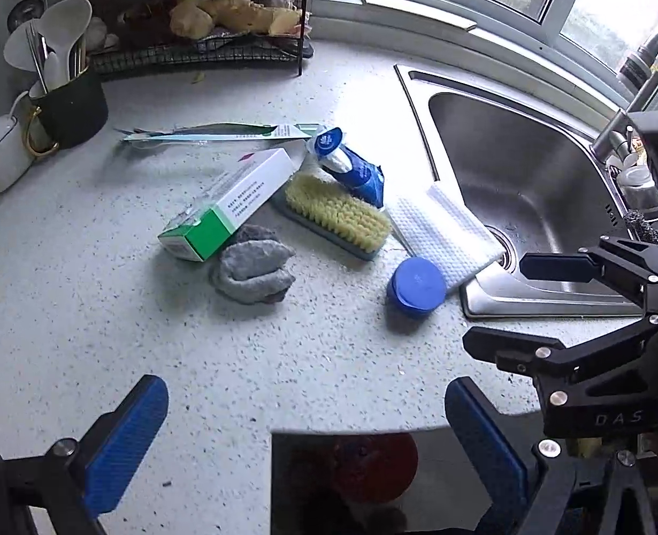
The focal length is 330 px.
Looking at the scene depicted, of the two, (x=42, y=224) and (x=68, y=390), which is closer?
(x=68, y=390)

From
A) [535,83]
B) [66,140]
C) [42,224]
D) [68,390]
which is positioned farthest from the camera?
[535,83]

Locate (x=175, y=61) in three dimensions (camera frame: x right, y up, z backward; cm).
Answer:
(-20.1, 28.4, -34.4)

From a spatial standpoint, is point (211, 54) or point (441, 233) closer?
point (441, 233)

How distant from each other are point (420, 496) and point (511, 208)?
88.0 cm

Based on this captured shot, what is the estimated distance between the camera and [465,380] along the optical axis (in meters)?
0.10

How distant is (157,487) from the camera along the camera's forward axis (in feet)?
0.52

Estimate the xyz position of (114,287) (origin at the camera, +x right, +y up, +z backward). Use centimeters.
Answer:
(-16.9, -1.4, -21.9)

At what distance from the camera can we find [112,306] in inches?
8.32

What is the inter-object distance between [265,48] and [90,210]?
29.3 centimetres

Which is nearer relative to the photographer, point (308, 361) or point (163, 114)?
point (308, 361)

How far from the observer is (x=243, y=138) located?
0.895ft

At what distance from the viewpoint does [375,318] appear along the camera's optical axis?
24.1 cm

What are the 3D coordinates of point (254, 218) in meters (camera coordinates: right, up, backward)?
(-0.061, 0.041, -0.267)

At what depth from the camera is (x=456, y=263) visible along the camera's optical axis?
25.7 centimetres

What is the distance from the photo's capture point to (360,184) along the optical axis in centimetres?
25.8

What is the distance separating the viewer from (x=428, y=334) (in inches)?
9.50

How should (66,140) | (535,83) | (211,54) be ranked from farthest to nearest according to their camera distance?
(535,83) > (211,54) > (66,140)

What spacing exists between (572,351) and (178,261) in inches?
10.16

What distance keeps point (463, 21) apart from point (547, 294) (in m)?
0.51

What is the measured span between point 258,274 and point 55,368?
0.598ft

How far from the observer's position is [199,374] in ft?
0.66

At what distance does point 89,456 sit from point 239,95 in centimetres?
39.3
